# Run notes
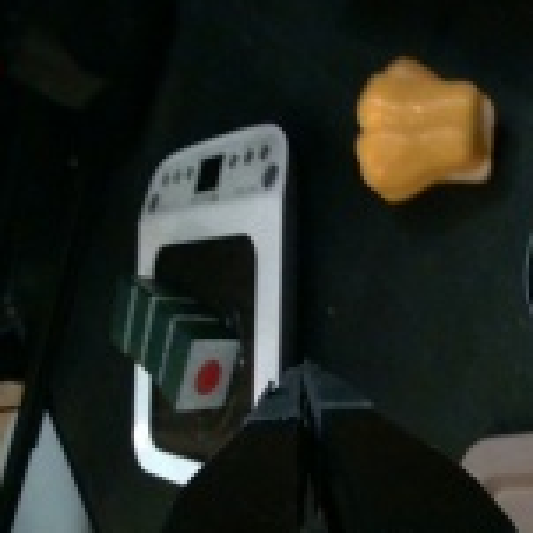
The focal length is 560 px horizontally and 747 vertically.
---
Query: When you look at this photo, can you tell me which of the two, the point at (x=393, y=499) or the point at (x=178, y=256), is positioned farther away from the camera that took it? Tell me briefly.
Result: The point at (x=178, y=256) is further away.
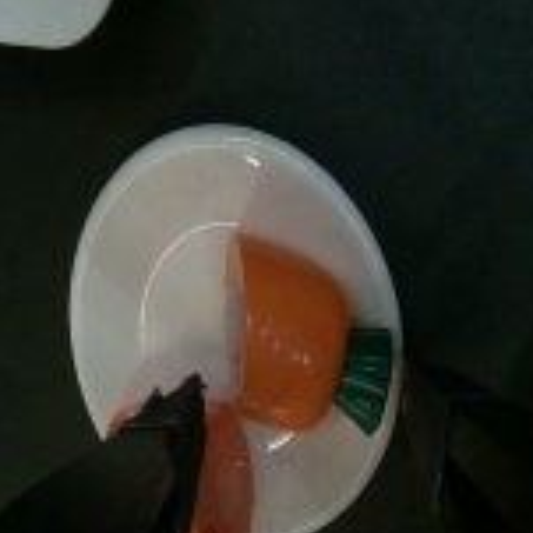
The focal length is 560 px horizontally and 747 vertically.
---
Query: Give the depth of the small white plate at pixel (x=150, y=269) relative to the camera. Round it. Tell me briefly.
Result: 16 centimetres, roughly.
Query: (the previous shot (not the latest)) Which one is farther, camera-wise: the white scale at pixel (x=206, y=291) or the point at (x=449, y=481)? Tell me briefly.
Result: The white scale at pixel (x=206, y=291) is further.
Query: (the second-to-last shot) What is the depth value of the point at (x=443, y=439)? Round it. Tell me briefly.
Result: Approximately 28 centimetres.
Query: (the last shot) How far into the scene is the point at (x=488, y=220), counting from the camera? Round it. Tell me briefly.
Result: 14 centimetres.
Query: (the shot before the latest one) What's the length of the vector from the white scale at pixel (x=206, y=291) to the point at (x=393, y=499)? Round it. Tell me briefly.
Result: Straight line: 31 centimetres.
